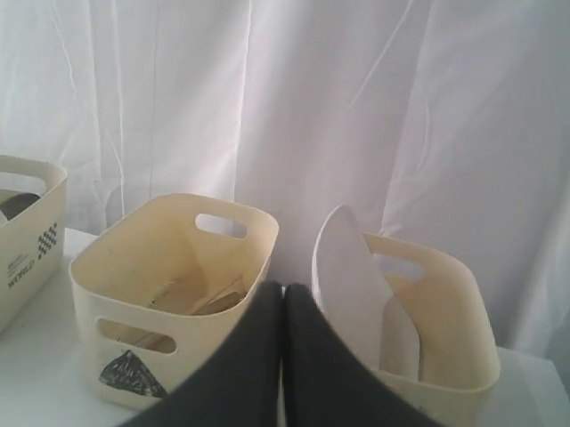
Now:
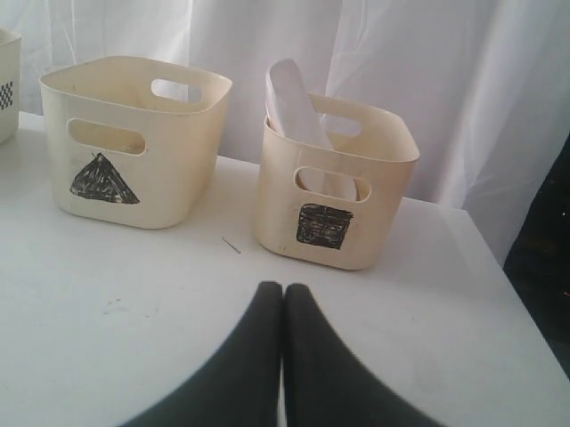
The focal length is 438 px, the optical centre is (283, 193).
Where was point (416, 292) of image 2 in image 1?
out of view
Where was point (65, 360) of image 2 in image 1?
out of view
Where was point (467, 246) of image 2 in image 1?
out of view
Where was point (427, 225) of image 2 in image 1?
[507, 391]
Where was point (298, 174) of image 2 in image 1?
hidden
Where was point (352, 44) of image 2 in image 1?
[413, 169]
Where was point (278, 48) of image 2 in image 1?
[330, 171]
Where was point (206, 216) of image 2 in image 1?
hidden
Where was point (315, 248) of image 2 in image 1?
out of view
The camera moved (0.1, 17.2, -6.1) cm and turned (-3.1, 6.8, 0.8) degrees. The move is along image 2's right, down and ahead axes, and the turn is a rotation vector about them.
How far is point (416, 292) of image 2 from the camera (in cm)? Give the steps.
In image 1: out of view, so can't triangulate
Estimated depth ≈ 51.0 cm
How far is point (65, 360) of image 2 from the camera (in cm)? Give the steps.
In image 1: out of view, so can't triangulate
Estimated depth ≈ 34.2 cm
